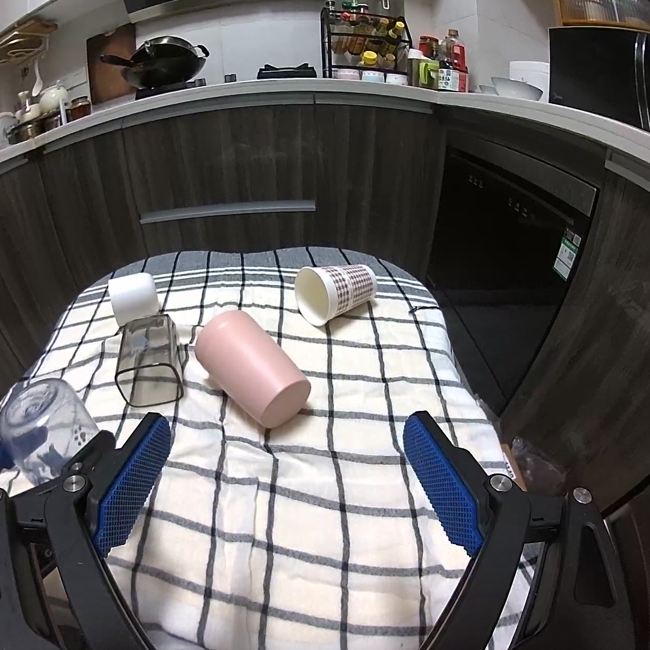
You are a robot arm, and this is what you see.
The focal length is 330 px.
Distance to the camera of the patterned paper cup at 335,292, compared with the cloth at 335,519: farther.
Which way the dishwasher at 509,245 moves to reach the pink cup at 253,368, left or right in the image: left.
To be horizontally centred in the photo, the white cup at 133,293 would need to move right.
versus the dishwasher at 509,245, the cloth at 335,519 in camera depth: closer
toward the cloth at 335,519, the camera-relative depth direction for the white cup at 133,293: closer
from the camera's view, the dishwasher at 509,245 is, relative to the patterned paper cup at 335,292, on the right.
